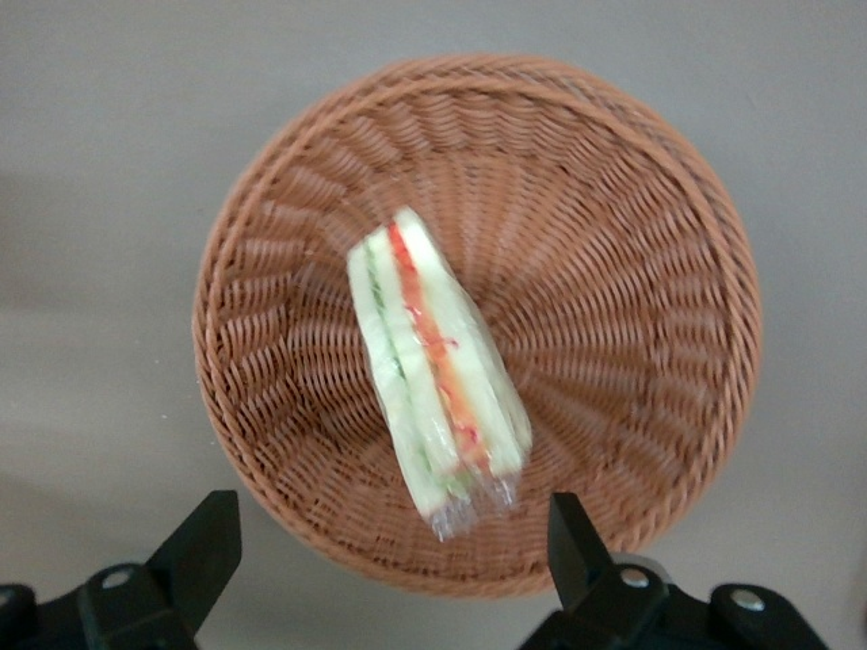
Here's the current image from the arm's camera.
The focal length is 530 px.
Euclidean distance to the sandwich seen at 434,373 from fingertips	0.074m
